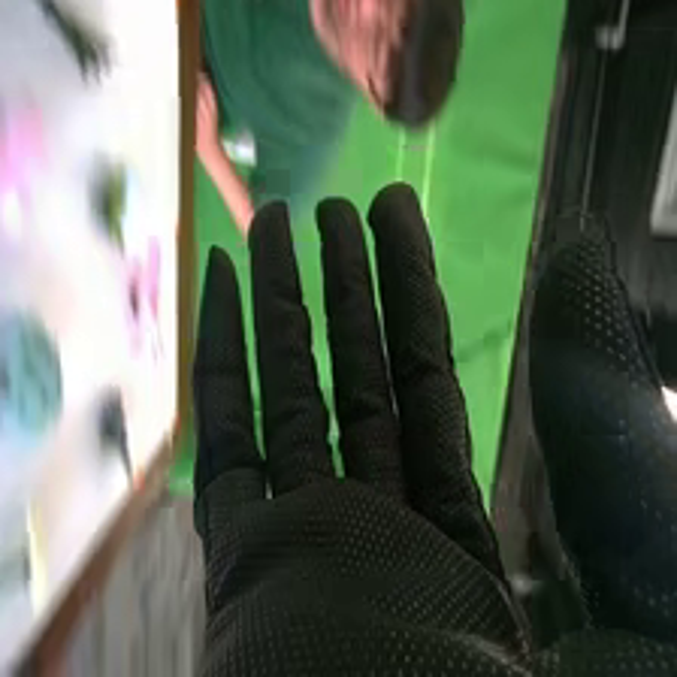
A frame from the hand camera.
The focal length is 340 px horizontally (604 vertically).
Along the viewing axis, the spot at pixel [170, 608] lies beyond the spot at pixel [16, 482] by 2.0m.
Seen from the camera, the spot at pixel [630, 131] lies at a depth of 2.2m.
Measured from the camera, the closer of the spot at pixel [639, 197] and the spot at pixel [74, 128] is the spot at pixel [74, 128].
Taking depth into account, the spot at pixel [170, 608] and the spot at pixel [515, 89] are 2.5m apart.
In terms of distance to the camera, between the spot at pixel [143, 333] and the spot at pixel [515, 89] the larger belongs to the spot at pixel [515, 89].
Measured in 3D, the distance from the spot at pixel [639, 197] to the spot at pixel [143, 333] is 2.7m.
Measured in 3D, the distance from the spot at pixel [630, 131] to the spot at pixel [74, 128] is 2.9m.
